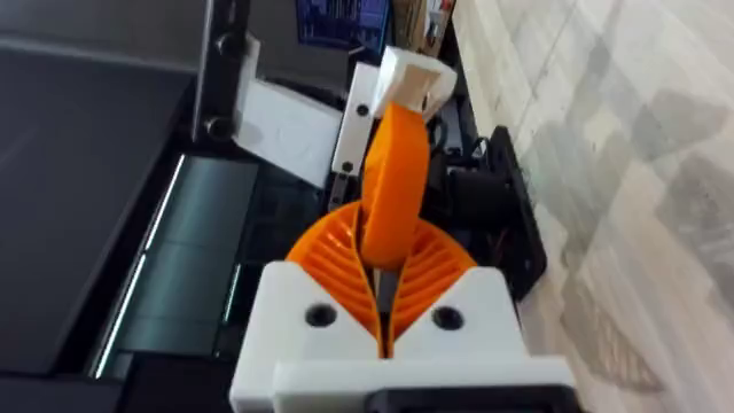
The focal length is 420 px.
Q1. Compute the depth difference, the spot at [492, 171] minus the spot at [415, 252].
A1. How much farther the spot at [492, 171] is than the spot at [415, 252] from the camera: 344 millimetres.

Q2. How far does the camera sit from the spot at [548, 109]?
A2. From the lens, the spot at [548, 109] is about 411 millimetres away.

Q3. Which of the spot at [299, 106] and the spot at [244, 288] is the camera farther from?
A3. When the spot at [299, 106] and the spot at [244, 288] are compared by camera distance, the farther is the spot at [244, 288].

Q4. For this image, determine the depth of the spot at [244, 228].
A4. The spot at [244, 228] lies at roughly 3969 millimetres from the camera.

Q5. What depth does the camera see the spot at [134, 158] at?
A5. The spot at [134, 158] sits 2892 millimetres from the camera.

